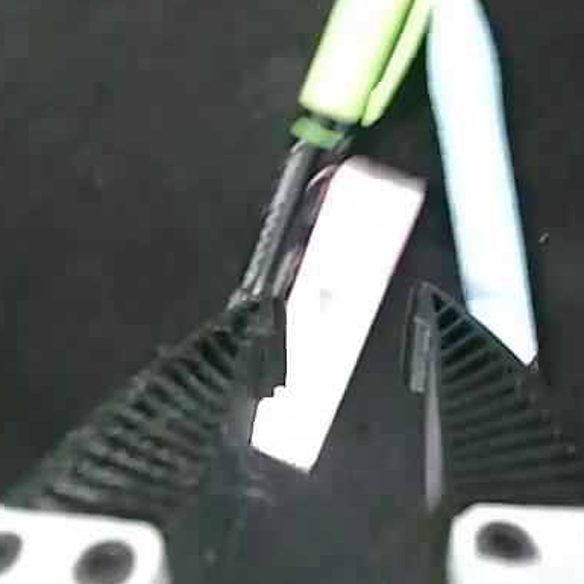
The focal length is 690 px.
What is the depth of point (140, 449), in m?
0.091
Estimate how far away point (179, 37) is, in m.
0.136
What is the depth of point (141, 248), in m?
0.150
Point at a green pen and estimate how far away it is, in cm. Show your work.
Pixel: (375, 0)
Edges: (306, 79), (383, 109)
Size in pixels = √((383 - 306)² + (109 - 79)²) = 83 px
Physical size ≈ 1.5 cm
Depth = focal length × physical size / size in pixels = 690 × 1.5 / 83 = 12.5 cm
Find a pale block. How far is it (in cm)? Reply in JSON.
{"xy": [332, 290], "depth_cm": 13.2}
